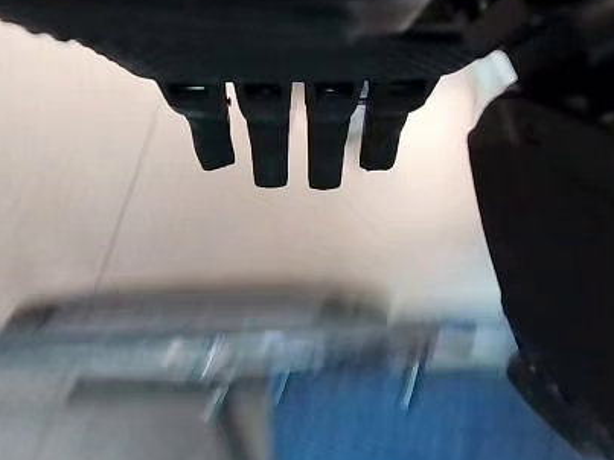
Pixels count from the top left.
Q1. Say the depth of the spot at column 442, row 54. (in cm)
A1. 6.9 cm, roughly.

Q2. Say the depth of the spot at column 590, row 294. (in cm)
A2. The depth is 6.5 cm.

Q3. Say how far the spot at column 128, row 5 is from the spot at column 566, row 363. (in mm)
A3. The distance is about 85 mm.

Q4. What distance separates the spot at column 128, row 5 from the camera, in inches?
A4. That's 2.1 in.

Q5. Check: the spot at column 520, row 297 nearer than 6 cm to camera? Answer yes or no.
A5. no

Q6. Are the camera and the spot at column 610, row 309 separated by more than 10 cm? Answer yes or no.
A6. no

